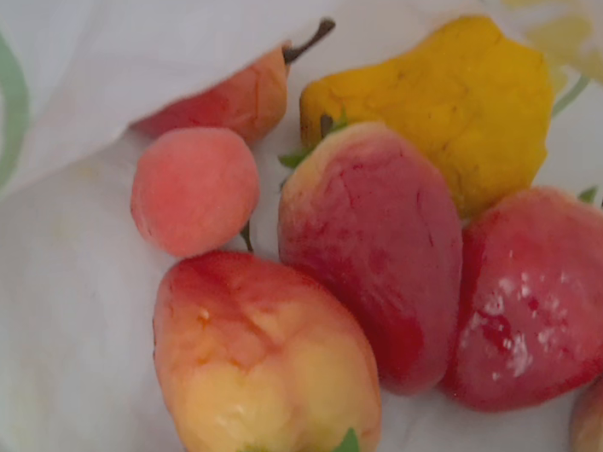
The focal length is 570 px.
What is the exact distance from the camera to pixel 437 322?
0.596 ft

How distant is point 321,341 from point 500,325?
6.0cm

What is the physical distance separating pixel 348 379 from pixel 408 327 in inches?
1.09

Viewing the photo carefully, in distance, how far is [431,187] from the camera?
192 mm

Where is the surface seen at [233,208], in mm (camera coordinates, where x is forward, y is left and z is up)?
(183, 23, 5)

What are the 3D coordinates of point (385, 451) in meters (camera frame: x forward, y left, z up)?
(0.188, -0.024, -0.065)

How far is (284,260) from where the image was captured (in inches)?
7.63

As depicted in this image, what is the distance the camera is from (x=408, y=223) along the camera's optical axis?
18.3 centimetres

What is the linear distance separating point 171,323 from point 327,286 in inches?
1.92

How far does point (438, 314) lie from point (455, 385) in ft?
0.09

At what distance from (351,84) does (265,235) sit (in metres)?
0.06

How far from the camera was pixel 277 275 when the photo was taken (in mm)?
174

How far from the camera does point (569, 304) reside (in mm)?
190

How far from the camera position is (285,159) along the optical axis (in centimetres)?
22.9

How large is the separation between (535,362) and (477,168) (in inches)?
2.49

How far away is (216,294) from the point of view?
16.5 cm

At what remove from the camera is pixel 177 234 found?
178mm

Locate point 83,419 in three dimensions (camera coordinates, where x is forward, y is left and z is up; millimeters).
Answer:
(154, 62, -52)

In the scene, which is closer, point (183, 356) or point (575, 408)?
point (183, 356)
